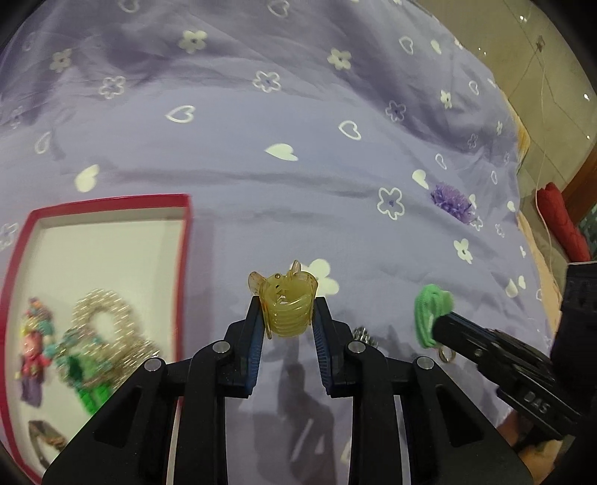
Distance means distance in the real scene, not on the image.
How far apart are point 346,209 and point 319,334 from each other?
6.58 inches

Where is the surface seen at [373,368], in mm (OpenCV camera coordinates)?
(28, 41, 65)

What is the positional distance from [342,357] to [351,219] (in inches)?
6.93

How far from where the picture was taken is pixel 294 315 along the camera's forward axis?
10.1 centimetres

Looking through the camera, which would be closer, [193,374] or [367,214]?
[193,374]

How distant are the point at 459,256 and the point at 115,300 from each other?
0.385m

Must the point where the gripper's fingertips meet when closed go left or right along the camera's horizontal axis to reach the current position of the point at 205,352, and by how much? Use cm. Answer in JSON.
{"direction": "left", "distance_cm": 3.0}

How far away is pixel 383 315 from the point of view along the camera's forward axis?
18.8cm

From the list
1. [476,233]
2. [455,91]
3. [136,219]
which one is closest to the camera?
[136,219]

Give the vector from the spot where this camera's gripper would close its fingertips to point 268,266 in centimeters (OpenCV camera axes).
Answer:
(-1.6, -1.8, 5.8)

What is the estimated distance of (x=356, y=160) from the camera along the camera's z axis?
288 millimetres

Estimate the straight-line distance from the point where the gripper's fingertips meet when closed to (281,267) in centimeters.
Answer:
6.3

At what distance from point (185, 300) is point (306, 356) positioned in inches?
3.89

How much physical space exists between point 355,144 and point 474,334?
0.291 m

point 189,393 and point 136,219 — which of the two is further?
point 136,219

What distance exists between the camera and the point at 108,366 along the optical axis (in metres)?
0.104

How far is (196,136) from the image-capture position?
230mm

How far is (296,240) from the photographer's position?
205mm

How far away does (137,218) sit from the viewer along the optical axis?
0.590 ft

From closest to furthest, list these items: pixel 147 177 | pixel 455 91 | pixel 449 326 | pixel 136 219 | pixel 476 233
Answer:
pixel 449 326 → pixel 136 219 → pixel 147 177 → pixel 476 233 → pixel 455 91

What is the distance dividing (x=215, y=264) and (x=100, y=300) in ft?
0.334

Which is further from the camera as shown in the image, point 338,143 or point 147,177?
point 338,143

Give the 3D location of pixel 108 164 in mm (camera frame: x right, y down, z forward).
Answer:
(-212, -96, 199)

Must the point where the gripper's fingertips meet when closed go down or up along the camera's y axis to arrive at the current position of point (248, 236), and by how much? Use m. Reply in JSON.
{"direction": "up", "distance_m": 0.043}

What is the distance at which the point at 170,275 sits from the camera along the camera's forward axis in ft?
0.536

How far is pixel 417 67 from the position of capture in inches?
11.41

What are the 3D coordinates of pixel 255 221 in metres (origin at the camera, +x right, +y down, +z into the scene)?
(-0.030, -0.022, 0.206)
